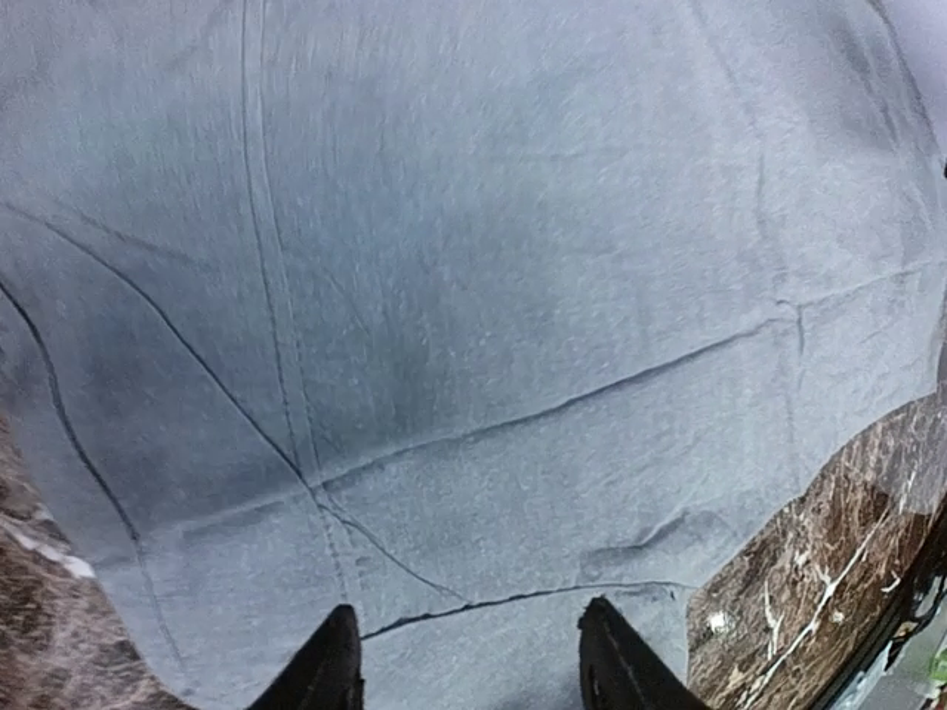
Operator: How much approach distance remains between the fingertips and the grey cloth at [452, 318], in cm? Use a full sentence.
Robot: Only counting the approach direction, the grey cloth at [452, 318] is forward of the fingertip plane by 8.0 centimeters.
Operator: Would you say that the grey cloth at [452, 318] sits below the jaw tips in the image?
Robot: No.
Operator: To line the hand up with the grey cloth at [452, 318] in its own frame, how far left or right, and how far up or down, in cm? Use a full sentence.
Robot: Aligning the claw with the grey cloth at [452, 318] in the gripper's frame takes 0.5 centimeters to the left and 3.6 centimeters up.
